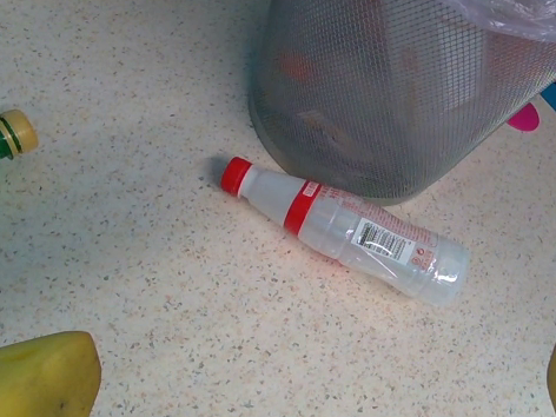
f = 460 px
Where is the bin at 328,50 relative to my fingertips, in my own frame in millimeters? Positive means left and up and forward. (-2, 18, 246)
